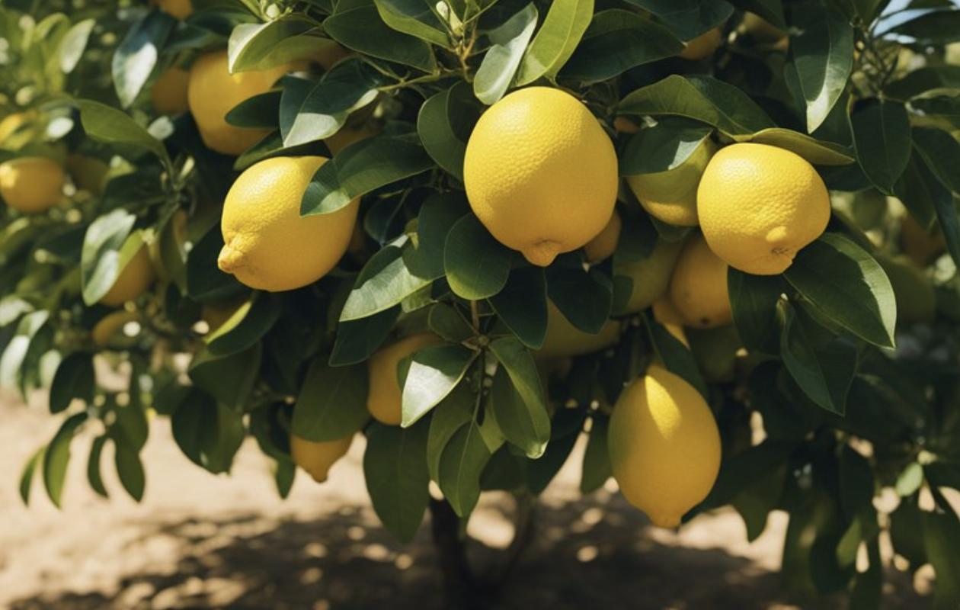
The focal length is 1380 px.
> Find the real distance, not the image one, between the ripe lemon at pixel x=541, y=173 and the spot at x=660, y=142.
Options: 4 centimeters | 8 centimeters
8 centimeters
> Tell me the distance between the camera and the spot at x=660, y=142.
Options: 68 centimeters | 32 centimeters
68 centimeters
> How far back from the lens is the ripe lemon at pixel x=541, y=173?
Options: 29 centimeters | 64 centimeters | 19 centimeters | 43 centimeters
64 centimeters
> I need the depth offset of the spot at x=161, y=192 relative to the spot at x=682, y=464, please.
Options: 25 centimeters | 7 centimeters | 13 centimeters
13 centimeters
